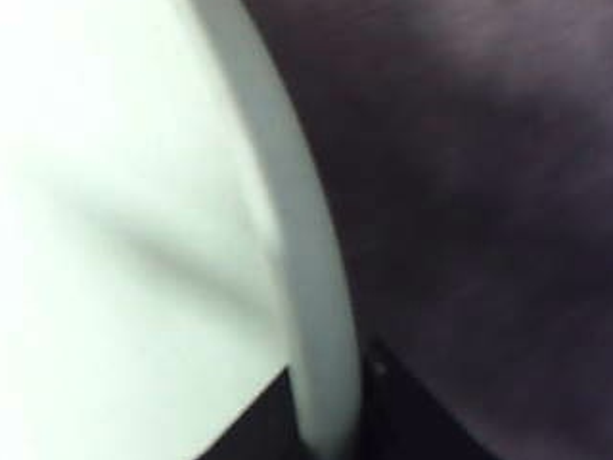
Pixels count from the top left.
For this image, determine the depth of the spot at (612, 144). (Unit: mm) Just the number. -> 146
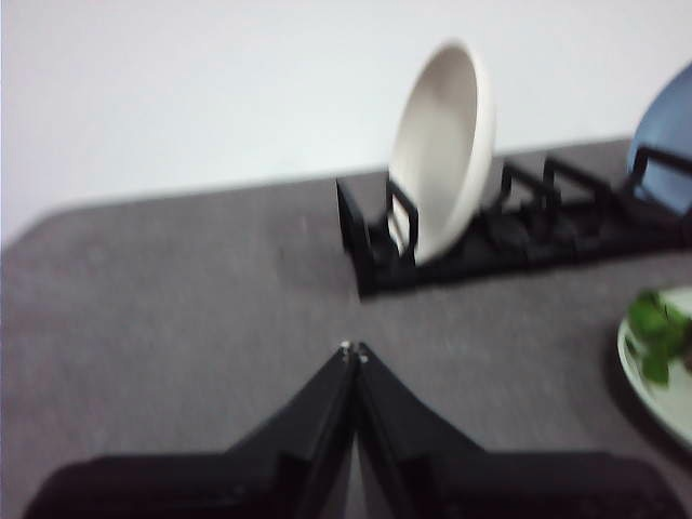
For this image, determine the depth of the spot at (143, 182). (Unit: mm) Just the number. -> 749
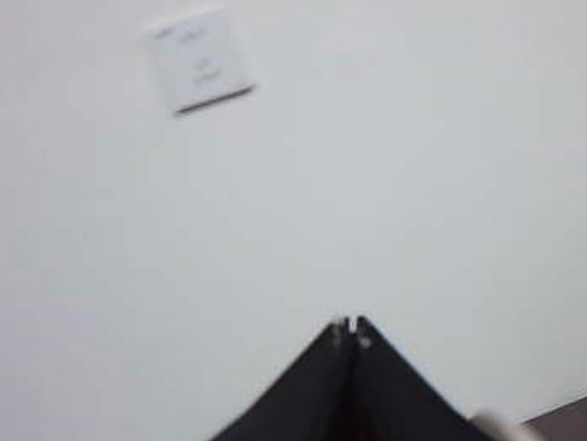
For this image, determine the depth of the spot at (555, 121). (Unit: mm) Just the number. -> 853
